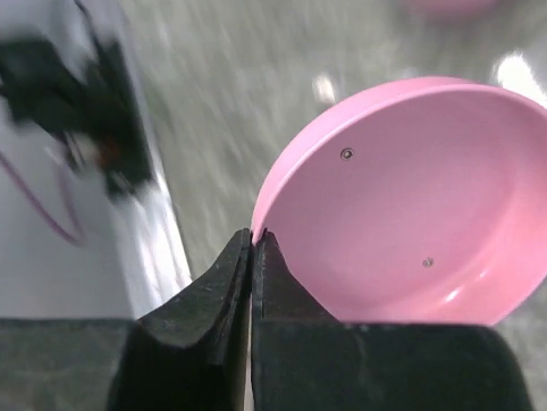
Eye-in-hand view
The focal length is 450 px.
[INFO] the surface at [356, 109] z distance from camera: 0.121 m
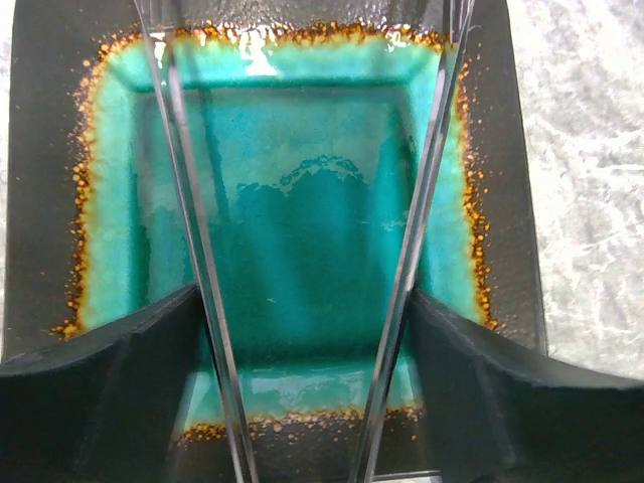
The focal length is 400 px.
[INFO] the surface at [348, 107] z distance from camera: 0.177 m
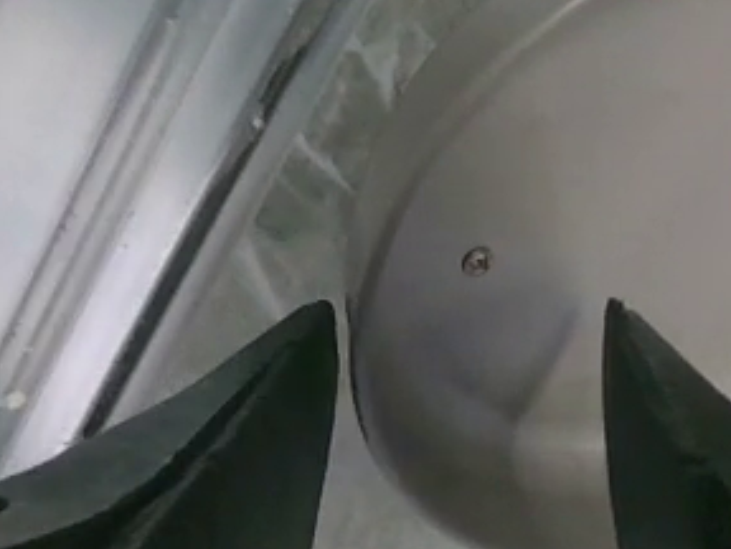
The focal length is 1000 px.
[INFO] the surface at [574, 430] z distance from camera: 0.173 m
